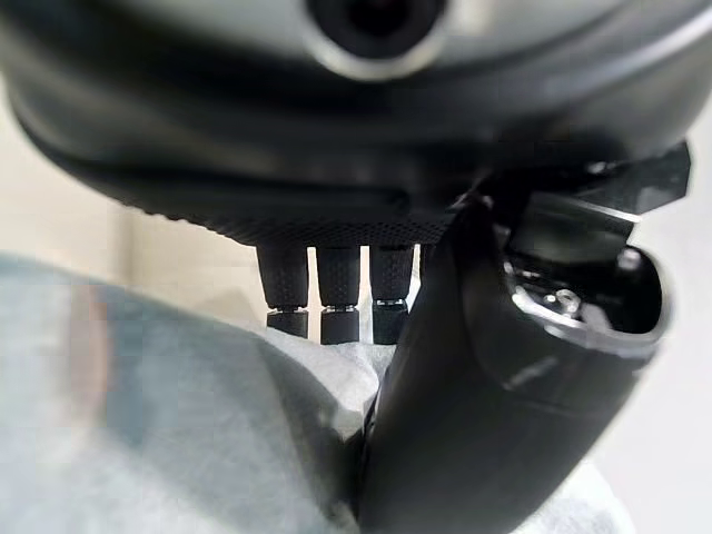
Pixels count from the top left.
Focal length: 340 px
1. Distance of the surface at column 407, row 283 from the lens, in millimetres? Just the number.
139
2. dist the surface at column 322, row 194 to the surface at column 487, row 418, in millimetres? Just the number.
52
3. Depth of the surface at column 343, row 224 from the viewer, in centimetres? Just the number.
8.2
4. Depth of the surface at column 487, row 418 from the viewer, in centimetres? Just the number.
6.1
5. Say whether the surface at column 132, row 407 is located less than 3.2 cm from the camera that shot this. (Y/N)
N
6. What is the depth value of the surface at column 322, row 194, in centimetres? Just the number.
6.7
